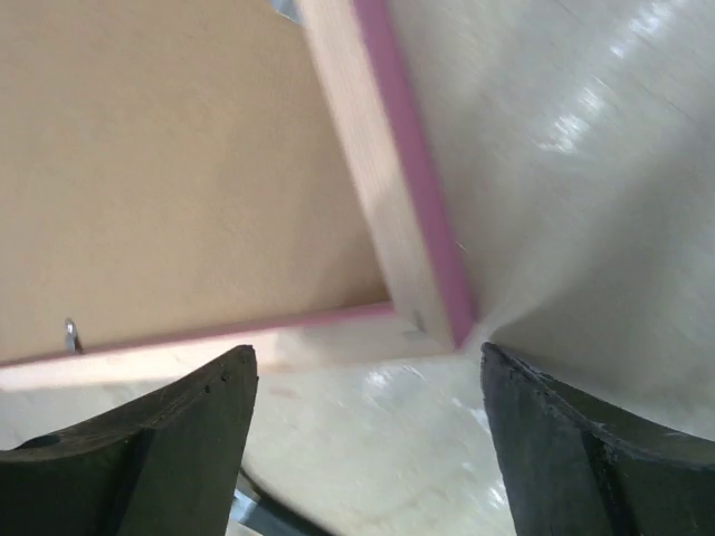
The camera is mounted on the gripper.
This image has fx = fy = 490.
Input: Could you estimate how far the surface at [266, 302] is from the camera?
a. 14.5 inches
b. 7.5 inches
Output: b. 7.5 inches
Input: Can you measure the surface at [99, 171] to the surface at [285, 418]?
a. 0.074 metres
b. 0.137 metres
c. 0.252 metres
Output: b. 0.137 metres
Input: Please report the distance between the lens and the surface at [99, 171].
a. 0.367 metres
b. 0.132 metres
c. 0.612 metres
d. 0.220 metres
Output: d. 0.220 metres
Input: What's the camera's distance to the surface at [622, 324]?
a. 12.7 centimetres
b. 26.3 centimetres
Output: a. 12.7 centimetres
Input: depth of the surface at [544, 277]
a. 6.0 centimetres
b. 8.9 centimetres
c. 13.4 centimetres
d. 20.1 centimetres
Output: c. 13.4 centimetres
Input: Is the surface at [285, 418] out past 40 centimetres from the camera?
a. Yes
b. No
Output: b. No
